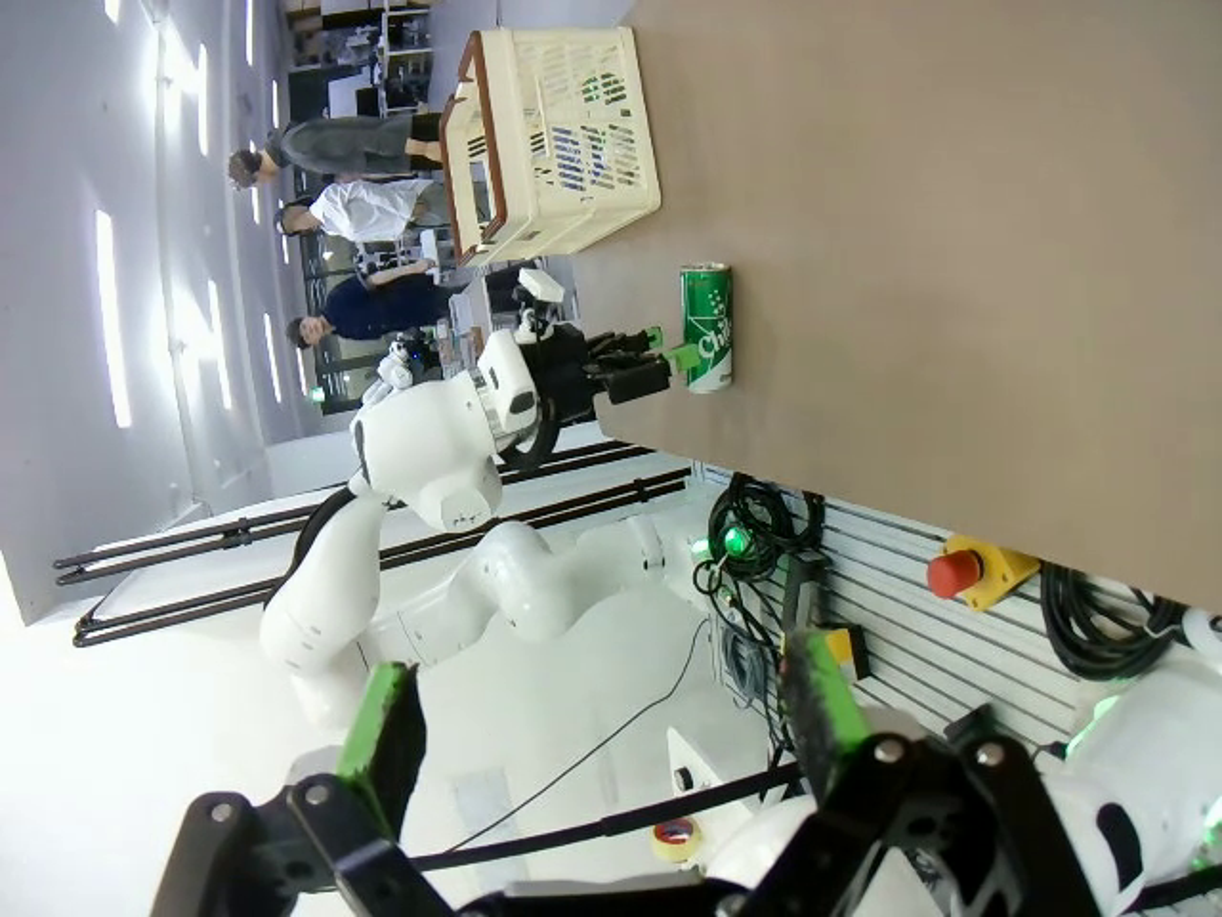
* **breadth of the can near <707, 329> (centimeters):** 5
* **the can near <707, 329> length (centimeters):** 14
* **Euclidean the can near <707, 329>–the basket near <554, 134> (centimeters):** 30
